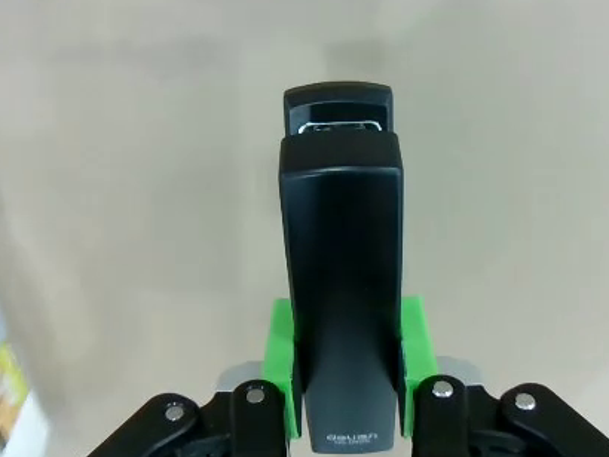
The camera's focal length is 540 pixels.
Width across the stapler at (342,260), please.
The width across the stapler at (342,260) works out to 0.025 metres.
